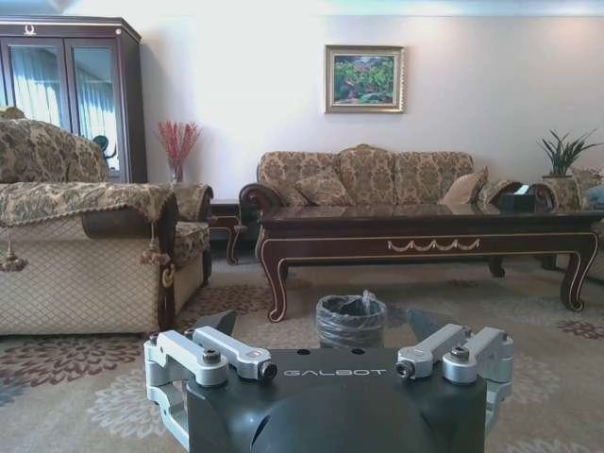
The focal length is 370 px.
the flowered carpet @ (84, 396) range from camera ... 1.2 meters
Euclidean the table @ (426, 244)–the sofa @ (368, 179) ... 1.8 meters
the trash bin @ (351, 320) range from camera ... 1.1 meters
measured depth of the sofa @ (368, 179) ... 3.5 meters
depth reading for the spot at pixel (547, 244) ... 1.8 meters
